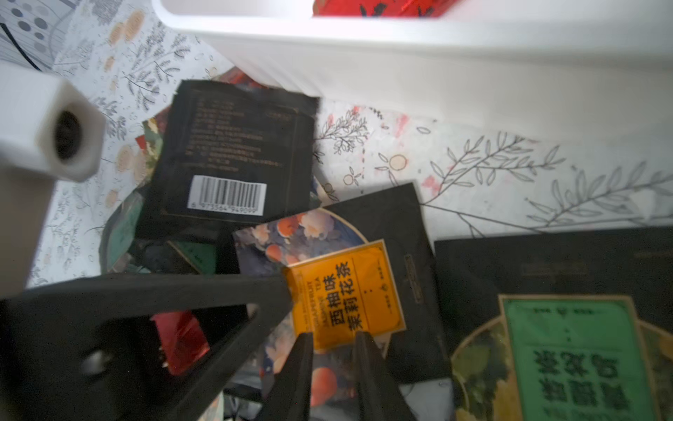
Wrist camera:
* **the black foil sachet at (232, 138) distance from lens (centimeters):** 13.0
* **Distance (the white barcode sticker at (226, 195), the green label at (571, 357)) (centimeters):** 15.2
* **deeper of the green label at (571, 357) and the white barcode sticker at (226, 195):** white barcode sticker
* **distance from camera to the spot at (69, 257) (centimeters):** 25.1
* **the spot at (130, 85) camera depth (centimeters):** 25.7
* **nearest pick (the spot at (355, 137), the spot at (332, 27)):** spot at (332, 27)
* **the spot at (236, 29) camera distance (centimeters):** 9.0
* **the spot at (529, 164) range from camera (centimeters):** 9.9
